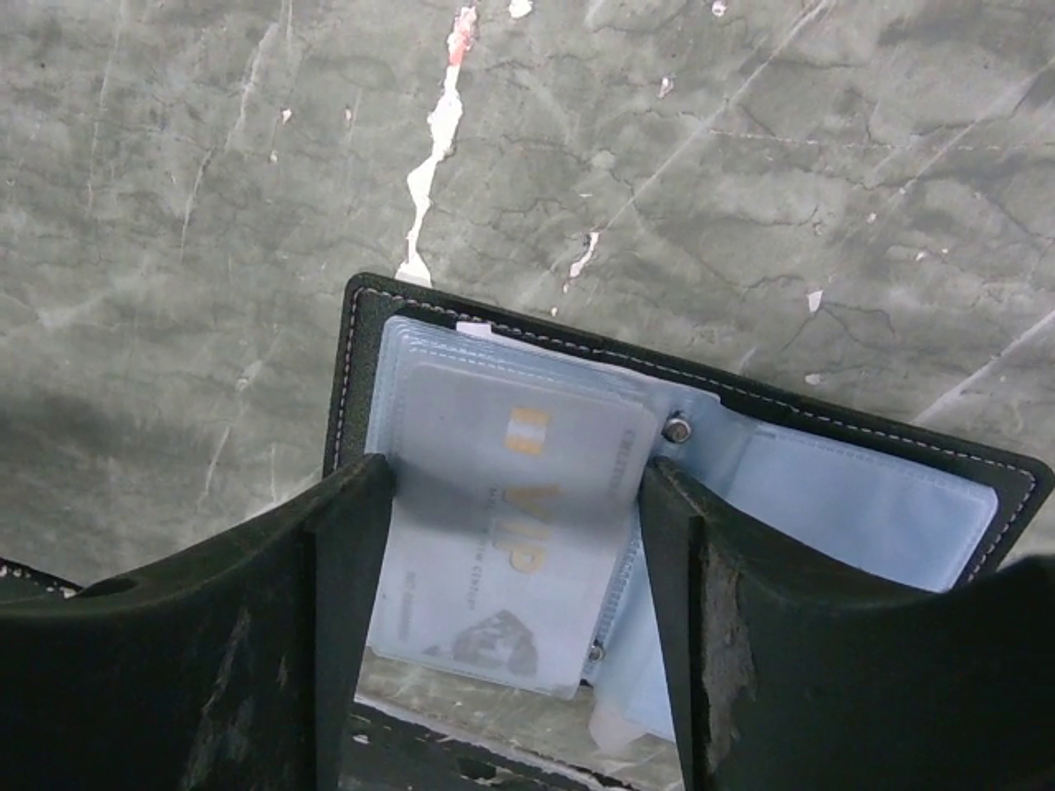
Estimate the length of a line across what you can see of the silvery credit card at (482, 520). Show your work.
Real size ≈ 5.6 cm
Opposite edges: (395, 499), (622, 556)
Size in the image = sqrt((622 - 395)^2 + (556 - 499)^2) = 234 px
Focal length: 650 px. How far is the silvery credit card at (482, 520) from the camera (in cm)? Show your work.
Depth = focal length * real size / size in the image = 650 * 5.6 / 234 = 15.6 cm
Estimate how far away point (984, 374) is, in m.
0.14
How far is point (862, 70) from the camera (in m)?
0.12
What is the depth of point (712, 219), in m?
0.13
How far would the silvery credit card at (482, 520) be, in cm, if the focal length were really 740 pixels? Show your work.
Depth = focal length * real size / size in the image = 740 * 5.6 / 234 = 17.7 cm
